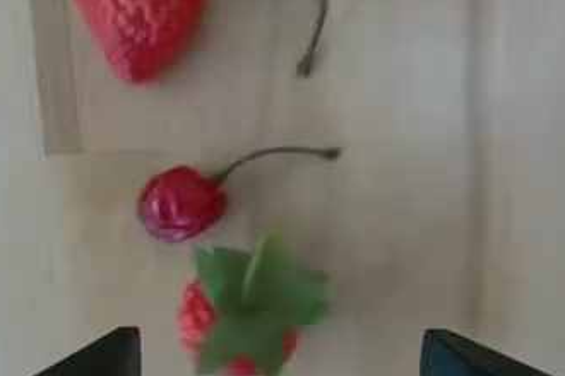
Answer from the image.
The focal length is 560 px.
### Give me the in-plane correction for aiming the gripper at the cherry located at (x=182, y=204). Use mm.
The alignment correction needed for the cherry located at (x=182, y=204) in the gripper's own frame is 24 mm left and 16 mm up.

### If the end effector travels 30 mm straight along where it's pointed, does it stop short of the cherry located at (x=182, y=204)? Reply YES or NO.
YES

